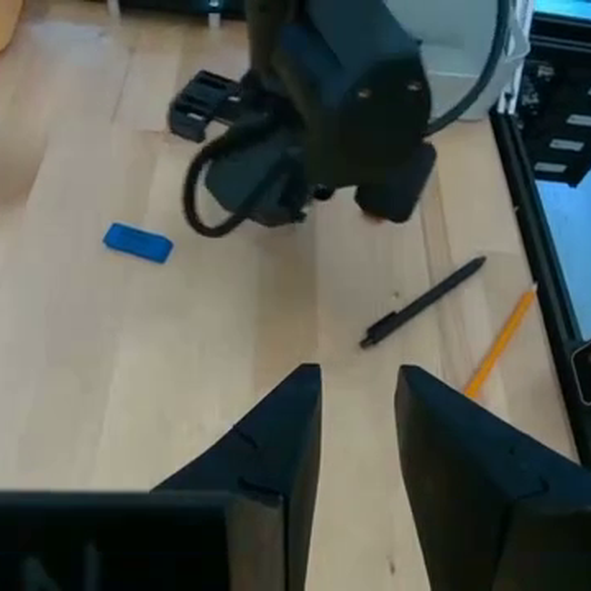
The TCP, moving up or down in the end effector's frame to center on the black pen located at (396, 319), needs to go 10 cm down.
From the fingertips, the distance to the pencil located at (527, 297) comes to 38 cm.
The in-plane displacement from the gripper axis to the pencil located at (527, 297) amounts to 17 cm right and 9 cm down.
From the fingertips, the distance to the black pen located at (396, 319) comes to 31 cm.
